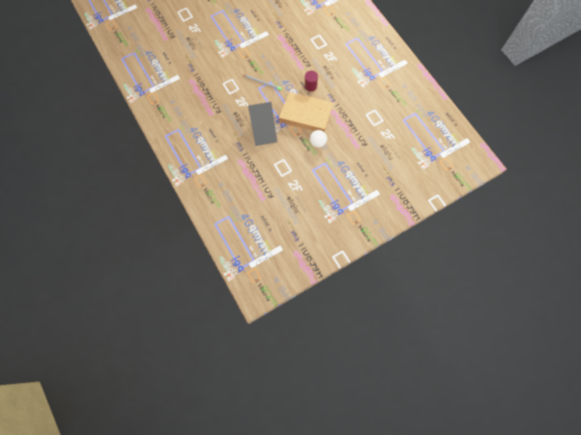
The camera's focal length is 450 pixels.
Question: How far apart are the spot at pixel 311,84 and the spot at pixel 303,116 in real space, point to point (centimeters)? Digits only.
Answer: 9.1

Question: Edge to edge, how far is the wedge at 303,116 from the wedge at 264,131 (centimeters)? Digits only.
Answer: 1.4

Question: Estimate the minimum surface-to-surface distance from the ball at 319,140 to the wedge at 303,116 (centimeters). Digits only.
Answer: 0.8

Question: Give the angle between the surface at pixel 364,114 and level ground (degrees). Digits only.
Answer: 0

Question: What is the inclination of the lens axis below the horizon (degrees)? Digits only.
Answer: 73

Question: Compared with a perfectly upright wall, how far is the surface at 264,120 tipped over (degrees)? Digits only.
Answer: 35

